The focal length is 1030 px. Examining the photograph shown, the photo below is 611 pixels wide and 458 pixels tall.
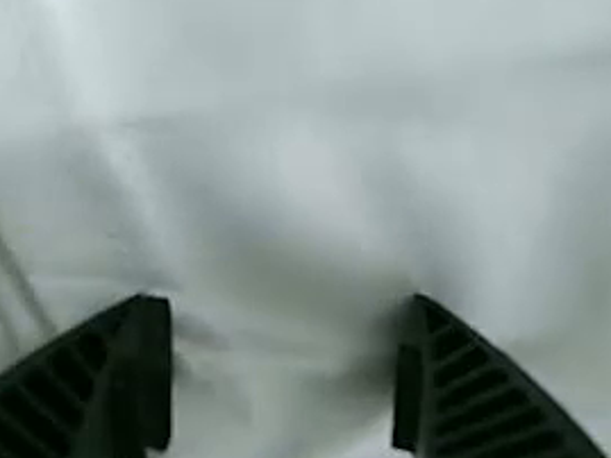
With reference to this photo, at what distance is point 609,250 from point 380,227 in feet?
0.090

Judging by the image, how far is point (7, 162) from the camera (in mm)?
112

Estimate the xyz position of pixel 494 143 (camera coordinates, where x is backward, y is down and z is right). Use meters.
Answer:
(-0.120, -0.010, 0.021)

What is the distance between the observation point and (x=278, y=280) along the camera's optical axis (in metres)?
0.123

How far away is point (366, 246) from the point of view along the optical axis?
0.122 m

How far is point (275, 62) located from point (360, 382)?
0.041 m

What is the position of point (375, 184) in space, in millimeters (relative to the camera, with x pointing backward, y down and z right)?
(-119, -5, 8)

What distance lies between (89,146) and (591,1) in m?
0.064

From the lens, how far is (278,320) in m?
0.125

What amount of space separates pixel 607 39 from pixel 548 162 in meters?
0.020

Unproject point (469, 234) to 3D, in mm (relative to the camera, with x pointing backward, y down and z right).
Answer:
(-123, 1, 19)

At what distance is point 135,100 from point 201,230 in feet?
0.057

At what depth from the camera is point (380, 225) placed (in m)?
0.121

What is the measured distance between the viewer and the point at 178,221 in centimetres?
11.8

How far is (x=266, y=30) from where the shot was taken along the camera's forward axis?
0.365ft

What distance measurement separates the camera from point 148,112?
113mm

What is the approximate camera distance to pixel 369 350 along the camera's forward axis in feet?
0.419

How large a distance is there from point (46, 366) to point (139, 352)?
0.011 meters
